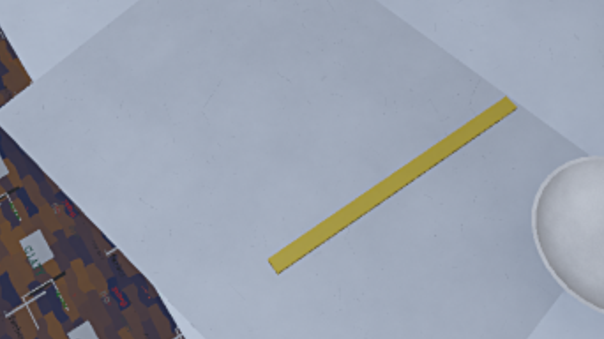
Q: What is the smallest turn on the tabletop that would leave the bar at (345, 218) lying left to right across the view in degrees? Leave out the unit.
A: 36
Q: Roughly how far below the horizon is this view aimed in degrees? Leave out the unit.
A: 67
